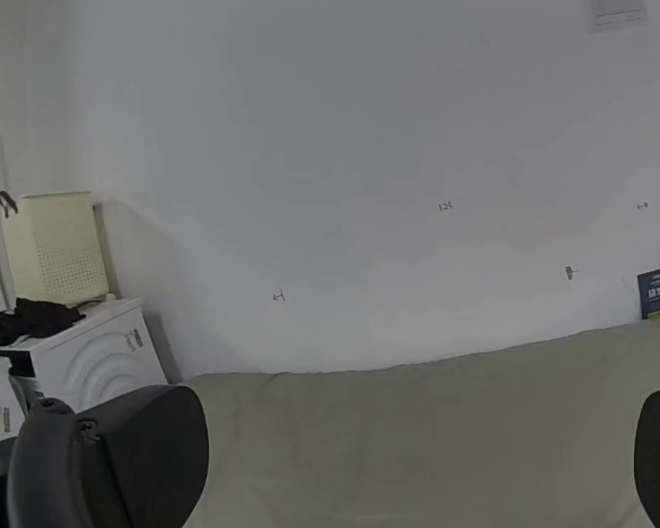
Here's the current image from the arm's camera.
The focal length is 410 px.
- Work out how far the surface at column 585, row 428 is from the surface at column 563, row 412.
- ~8.2 centimetres.
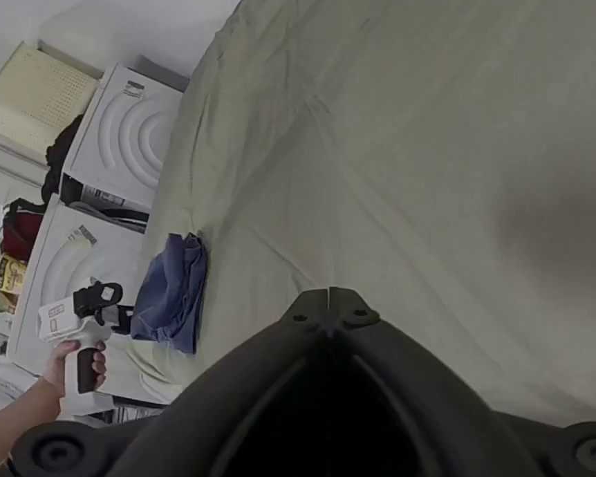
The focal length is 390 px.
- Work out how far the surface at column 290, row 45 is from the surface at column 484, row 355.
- ~49.1 centimetres.
